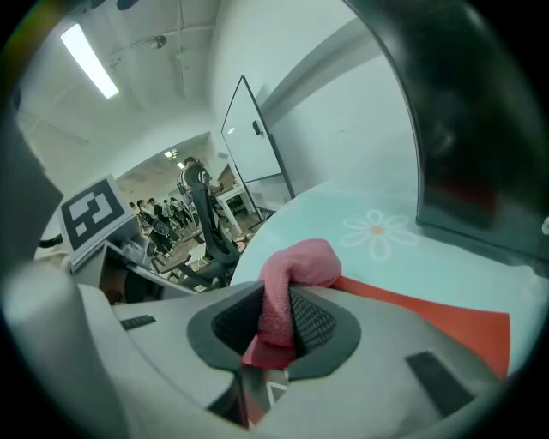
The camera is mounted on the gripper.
Between the point at x=282, y=299 and the point at x=219, y=140, the one that lies farther from the camera is the point at x=219, y=140.
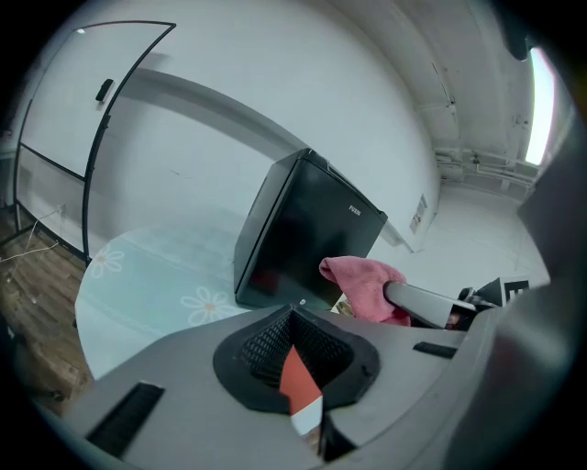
Between the cloth at pixel x=362, y=283 and the point at x=221, y=311, the one that lies farther from the camera is the point at x=221, y=311.
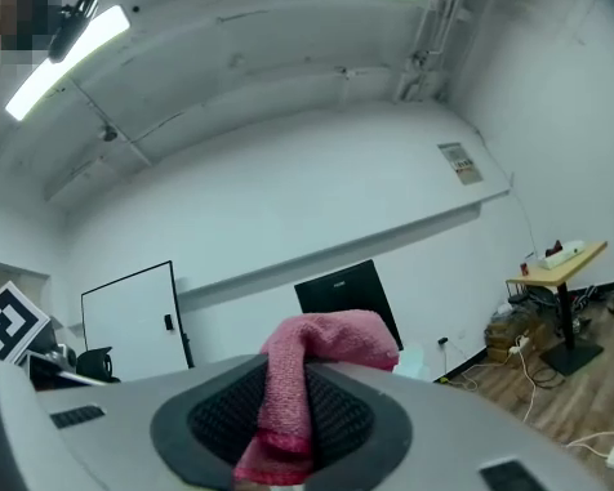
Between the pink cloth at pixel x=287, y=385 and the point at x=355, y=142, the one that lies farther from the camera is the point at x=355, y=142.
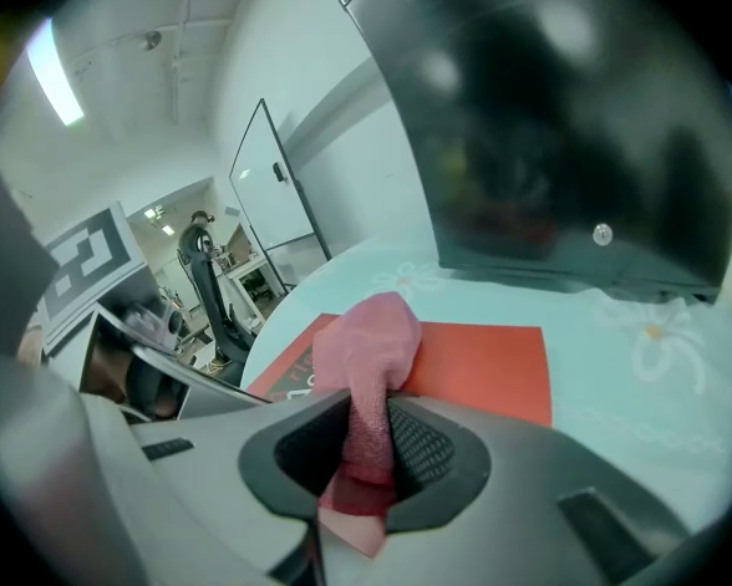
Between the book at pixel x=491, y=368 and the point at x=290, y=177, the one that lies farther from the camera is the point at x=290, y=177.
